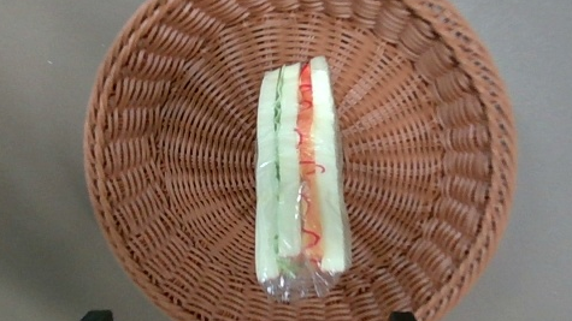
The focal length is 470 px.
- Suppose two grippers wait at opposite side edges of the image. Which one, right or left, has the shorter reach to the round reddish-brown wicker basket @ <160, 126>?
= left
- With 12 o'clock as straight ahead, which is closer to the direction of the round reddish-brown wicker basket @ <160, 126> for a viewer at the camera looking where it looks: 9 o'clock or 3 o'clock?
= 9 o'clock
